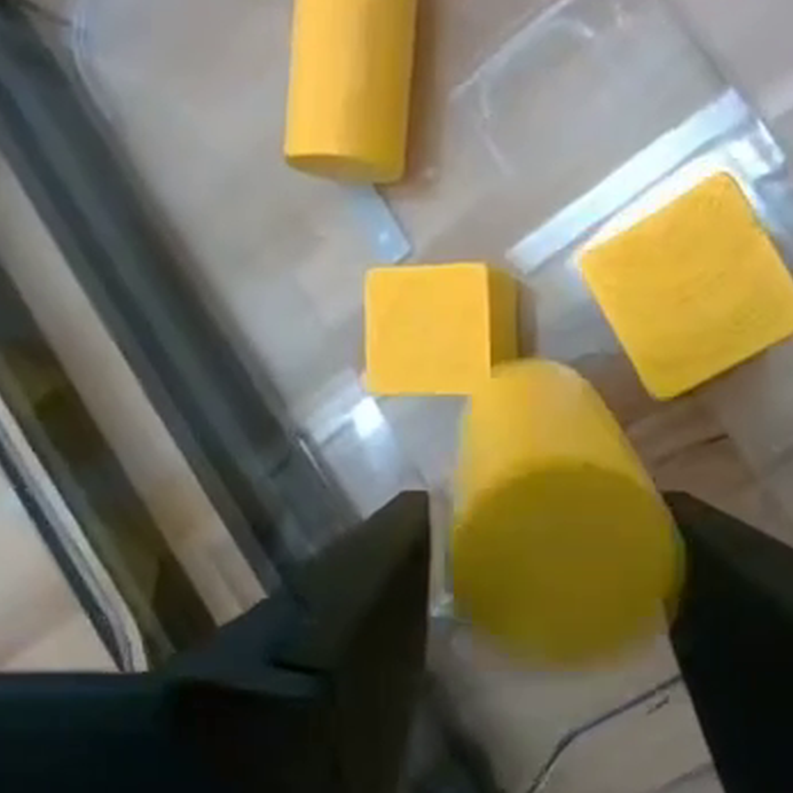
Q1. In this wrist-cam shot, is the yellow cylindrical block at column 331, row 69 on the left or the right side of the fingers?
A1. For the yellow cylindrical block at column 331, row 69, it's left.

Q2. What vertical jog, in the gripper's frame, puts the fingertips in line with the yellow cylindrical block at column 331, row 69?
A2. It's 3 inches up.

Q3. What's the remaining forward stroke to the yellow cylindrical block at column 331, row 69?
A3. Looks like 4 inches.

